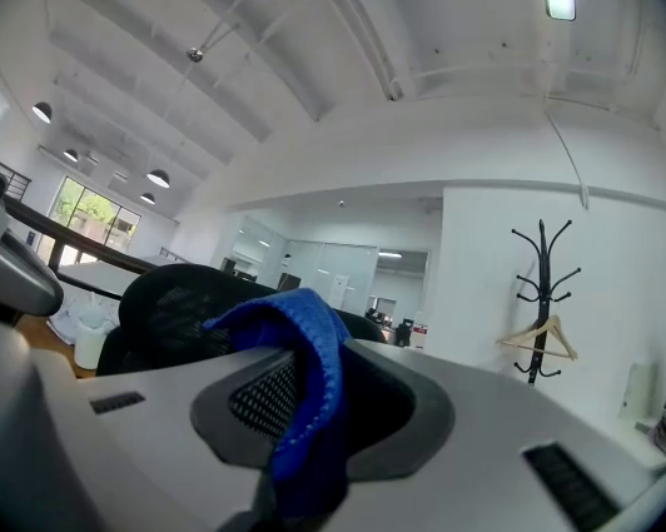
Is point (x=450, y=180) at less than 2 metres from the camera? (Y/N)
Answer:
Y
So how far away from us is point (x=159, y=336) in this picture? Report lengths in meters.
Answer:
0.18
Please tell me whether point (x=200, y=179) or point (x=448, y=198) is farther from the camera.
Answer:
point (x=200, y=179)
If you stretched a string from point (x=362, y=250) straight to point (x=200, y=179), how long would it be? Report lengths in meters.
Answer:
4.76
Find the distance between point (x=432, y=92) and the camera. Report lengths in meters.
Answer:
1.41
